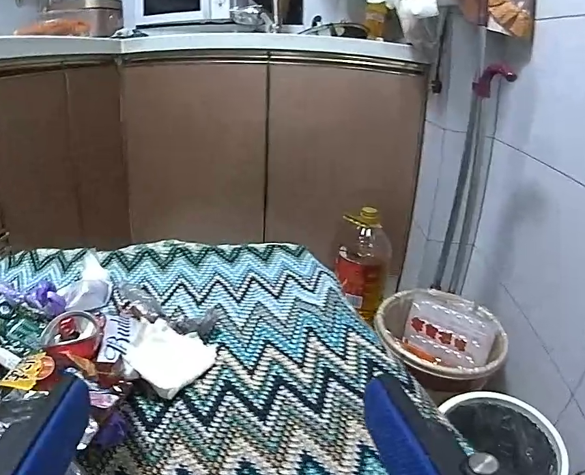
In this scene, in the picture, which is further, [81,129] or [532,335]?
[81,129]

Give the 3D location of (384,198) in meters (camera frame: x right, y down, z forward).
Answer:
(0.278, -0.118, 1.238)

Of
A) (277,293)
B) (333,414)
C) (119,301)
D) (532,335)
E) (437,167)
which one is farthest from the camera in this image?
(437,167)

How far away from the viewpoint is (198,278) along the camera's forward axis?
48.5cm

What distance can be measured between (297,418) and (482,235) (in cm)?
90.2

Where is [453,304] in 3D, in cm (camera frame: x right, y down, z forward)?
(34.3, 13.5, 83.2)

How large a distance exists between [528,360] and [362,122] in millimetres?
759

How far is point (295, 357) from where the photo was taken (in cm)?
36.3

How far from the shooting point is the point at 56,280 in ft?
1.464

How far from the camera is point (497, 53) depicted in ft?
2.890

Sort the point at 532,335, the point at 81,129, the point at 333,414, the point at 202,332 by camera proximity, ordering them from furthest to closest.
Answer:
the point at 81,129, the point at 532,335, the point at 202,332, the point at 333,414

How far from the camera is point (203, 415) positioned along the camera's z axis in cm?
29.1

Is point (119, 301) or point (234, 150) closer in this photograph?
point (119, 301)

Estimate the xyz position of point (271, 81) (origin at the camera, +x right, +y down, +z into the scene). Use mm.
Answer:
(-49, -438, 1122)

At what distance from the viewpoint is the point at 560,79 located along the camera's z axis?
0.642 metres

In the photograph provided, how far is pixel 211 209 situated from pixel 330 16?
92.8 centimetres

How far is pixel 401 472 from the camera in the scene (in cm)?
8.6

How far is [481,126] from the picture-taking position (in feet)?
2.493

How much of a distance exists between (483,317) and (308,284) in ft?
1.638

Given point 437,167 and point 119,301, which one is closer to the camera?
point 119,301

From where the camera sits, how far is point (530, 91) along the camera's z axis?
769 mm

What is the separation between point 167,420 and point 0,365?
164 millimetres

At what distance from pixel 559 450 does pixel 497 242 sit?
0.551 metres
